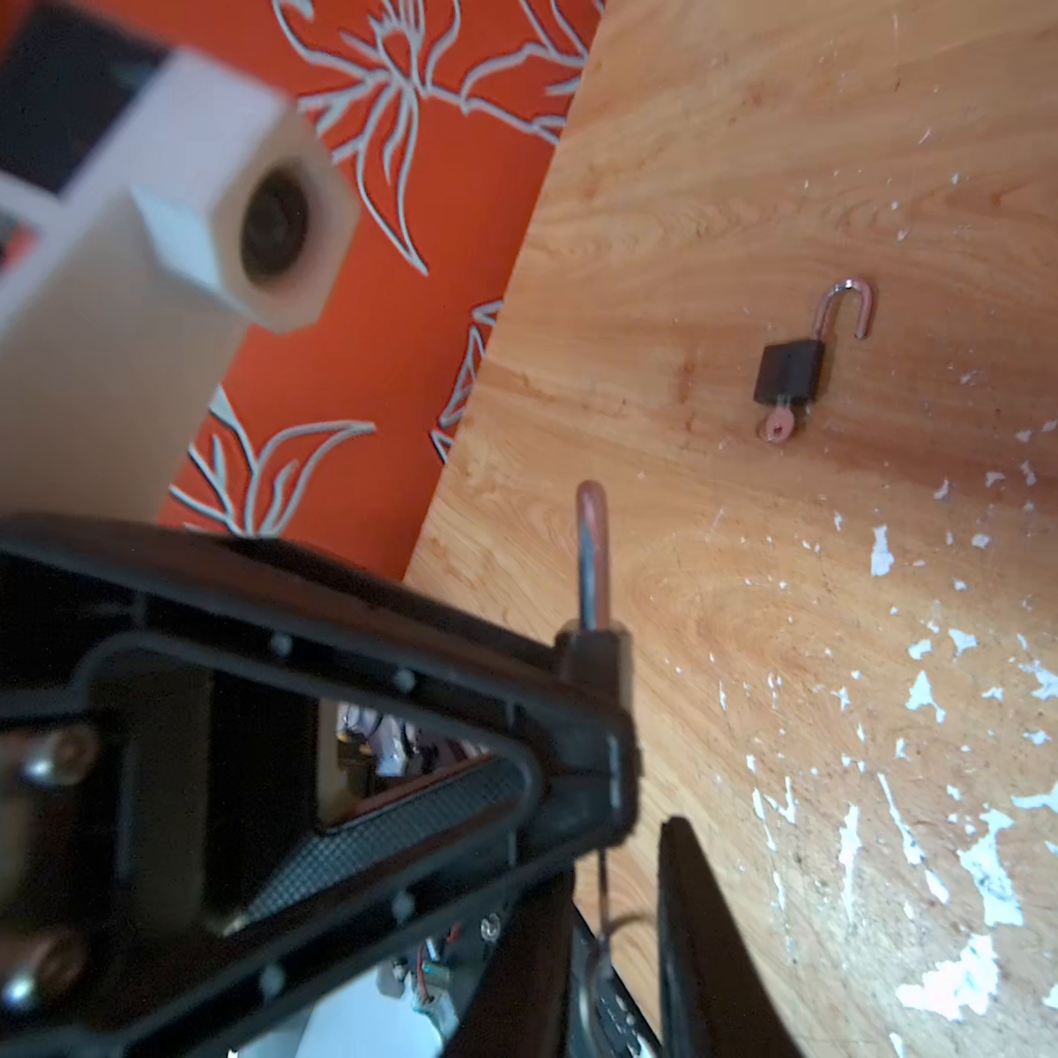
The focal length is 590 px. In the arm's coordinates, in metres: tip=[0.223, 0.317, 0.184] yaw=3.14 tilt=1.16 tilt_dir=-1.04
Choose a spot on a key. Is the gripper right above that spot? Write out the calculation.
Key: pixel (779, 423)
Going straight down, the gripper lands at: (610, 850)
Gap right in the image ≈ -0.055 m (measured parallel to the ground, though from here the point appears right of the landing spot)
Gap up in the image ≈ 0.171 m
Image right, in the arm's axes = (cos(yaw), sin(yaw)) = (cos(3.14), sin(3.14)) = (-1.000, 0.002)
Image up, in the arm's axes = (-sin(yaw), cos(yaw)) = (-0.002, -1.000)
Move = gap right * image right + gap up * image up = -0.055 * (-1.000, 0.002) + 0.171 * (-0.002, -1.000) = (0.055, -0.171) m
Goal = tip + move = (0.223, 0.317) + (0.055, -0.171) = (0.278, 0.146) m
Length of the move = sqrt(0.055^2 + (-0.171)^2) = 0.180 m
Lined up (within 0.02 m)? 0.180 >= 0.02, so no
